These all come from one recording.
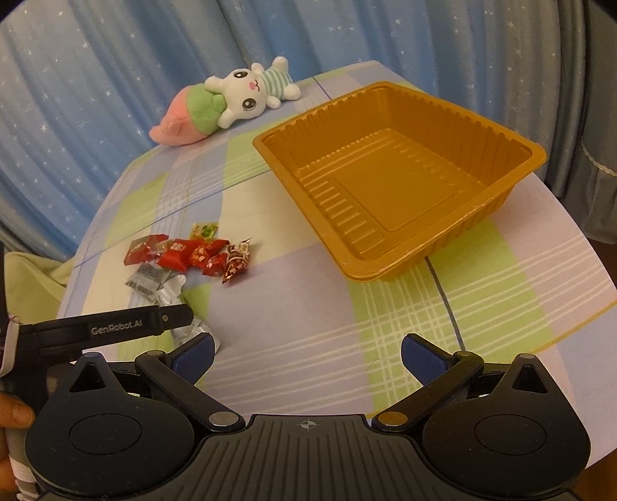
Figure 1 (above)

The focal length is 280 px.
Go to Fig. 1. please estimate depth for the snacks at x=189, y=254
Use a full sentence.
The distance between the lens and the snacks at x=189, y=254 is 32.9 cm.
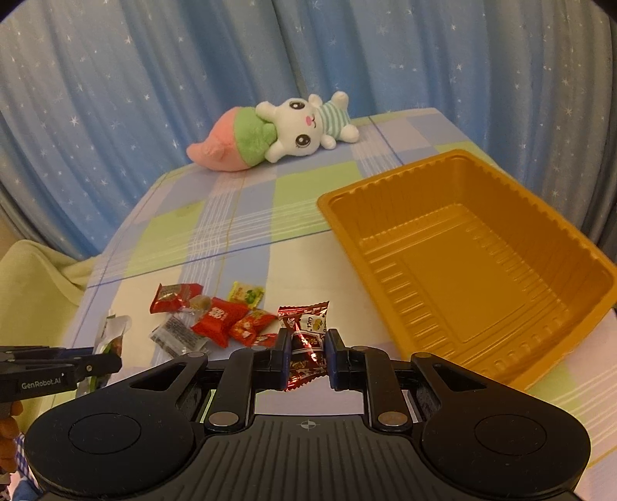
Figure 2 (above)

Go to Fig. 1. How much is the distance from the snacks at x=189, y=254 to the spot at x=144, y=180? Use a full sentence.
From the snacks at x=189, y=254 to the spot at x=144, y=180 it is 39.7 cm.
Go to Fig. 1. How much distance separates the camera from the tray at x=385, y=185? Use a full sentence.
In camera coordinates, the tray at x=385, y=185 has a depth of 30.5 cm.
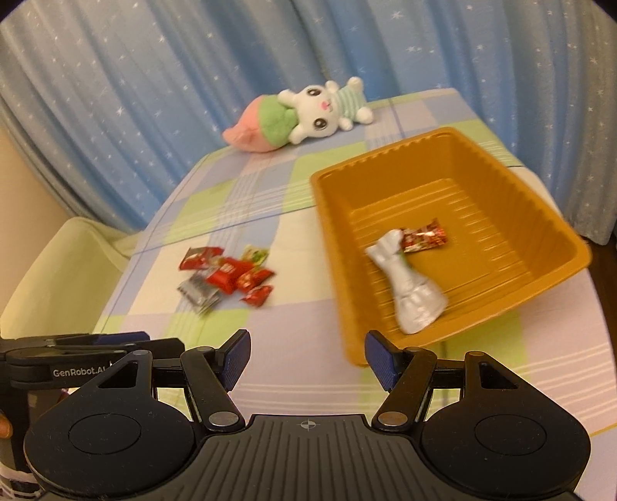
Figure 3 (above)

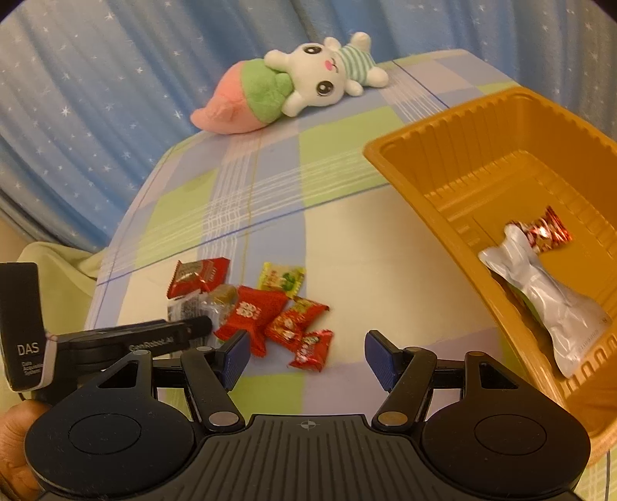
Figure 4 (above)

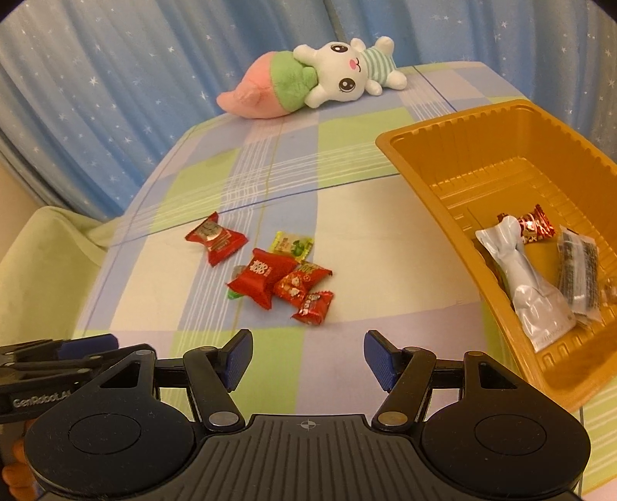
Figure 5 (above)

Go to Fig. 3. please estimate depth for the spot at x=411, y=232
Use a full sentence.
The camera is separated from the spot at x=411, y=232 by 29.9 cm.
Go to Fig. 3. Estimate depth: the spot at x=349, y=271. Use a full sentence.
The spot at x=349, y=271 appears at a camera distance of 25.6 cm.
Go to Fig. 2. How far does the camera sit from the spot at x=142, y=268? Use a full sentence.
The spot at x=142, y=268 is at a depth of 44.8 cm.
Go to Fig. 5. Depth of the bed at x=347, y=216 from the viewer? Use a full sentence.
The z-distance from the camera to the bed at x=347, y=216 is 29.6 cm.
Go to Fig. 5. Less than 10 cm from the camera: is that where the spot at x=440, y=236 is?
no
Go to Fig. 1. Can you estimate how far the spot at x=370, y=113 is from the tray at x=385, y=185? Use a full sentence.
Taking depth into account, the tray at x=385, y=185 and the spot at x=370, y=113 are 13.5 cm apart.
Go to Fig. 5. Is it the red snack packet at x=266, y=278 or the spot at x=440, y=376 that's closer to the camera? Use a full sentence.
In the depth comparison of the red snack packet at x=266, y=278 and the spot at x=440, y=376, the closer one is the spot at x=440, y=376.
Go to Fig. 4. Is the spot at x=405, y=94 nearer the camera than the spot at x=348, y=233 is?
no
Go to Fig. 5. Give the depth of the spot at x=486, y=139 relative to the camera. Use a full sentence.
The scene depth at the spot at x=486, y=139 is 25.0 cm.
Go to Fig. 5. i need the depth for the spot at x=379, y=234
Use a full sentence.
The camera is separated from the spot at x=379, y=234 by 26.8 cm.
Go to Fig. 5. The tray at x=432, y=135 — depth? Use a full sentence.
Along the camera's viewing axis, the tray at x=432, y=135 is 24.8 cm out.
